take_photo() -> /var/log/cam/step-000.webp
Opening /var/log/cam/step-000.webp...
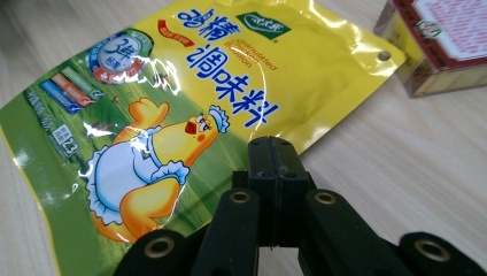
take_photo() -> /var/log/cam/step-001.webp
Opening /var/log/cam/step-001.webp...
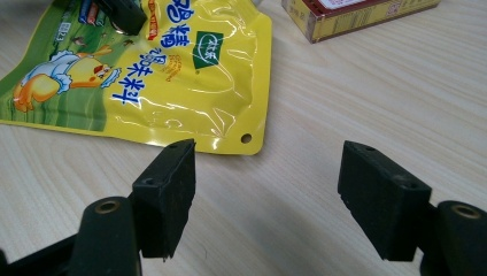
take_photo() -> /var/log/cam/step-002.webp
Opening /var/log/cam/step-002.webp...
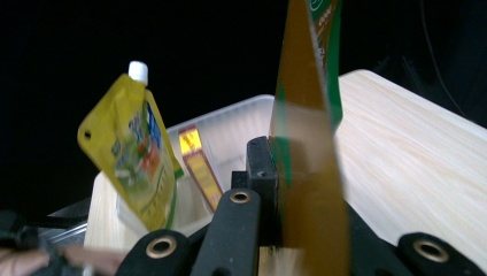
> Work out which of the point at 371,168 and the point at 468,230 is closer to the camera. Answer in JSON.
{"estimate": "point at 468,230"}
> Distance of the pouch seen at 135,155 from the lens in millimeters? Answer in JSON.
{"estimate_mm": 254}
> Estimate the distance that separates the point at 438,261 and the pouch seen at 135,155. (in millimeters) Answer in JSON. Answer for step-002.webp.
{"estimate_mm": 252}
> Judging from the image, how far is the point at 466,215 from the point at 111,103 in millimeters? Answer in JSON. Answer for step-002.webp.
{"estimate_mm": 394}
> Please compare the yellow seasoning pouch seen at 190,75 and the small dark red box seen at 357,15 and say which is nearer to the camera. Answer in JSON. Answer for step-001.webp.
{"estimate": "yellow seasoning pouch"}
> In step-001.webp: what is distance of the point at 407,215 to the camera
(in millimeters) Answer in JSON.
{"estimate_mm": 68}
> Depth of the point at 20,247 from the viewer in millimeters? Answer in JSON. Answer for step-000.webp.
{"estimate_mm": 126}
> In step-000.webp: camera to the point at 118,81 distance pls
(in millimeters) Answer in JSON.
{"estimate_mm": 145}
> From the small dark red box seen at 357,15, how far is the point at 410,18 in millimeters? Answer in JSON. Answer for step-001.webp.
{"estimate_mm": 55}
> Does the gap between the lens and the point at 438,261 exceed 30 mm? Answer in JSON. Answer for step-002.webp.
{"estimate": true}
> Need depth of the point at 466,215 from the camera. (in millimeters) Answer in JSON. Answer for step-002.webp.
{"estimate_mm": 279}
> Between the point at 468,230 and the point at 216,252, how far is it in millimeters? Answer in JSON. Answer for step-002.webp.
{"estimate_mm": 337}
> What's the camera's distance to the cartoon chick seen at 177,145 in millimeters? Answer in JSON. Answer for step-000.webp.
{"estimate_mm": 128}
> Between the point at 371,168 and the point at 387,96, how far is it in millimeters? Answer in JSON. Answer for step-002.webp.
{"estimate_mm": 189}
